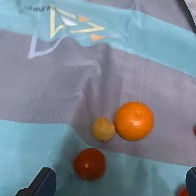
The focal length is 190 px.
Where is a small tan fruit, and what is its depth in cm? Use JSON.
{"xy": [104, 129], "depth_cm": 20.6}
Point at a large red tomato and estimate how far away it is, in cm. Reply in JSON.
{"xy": [90, 164], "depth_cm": 17.3}
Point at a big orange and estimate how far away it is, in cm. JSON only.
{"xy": [134, 121], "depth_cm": 20.9}
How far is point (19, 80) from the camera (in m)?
0.22
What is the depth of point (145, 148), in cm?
23.5
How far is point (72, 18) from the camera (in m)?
0.36
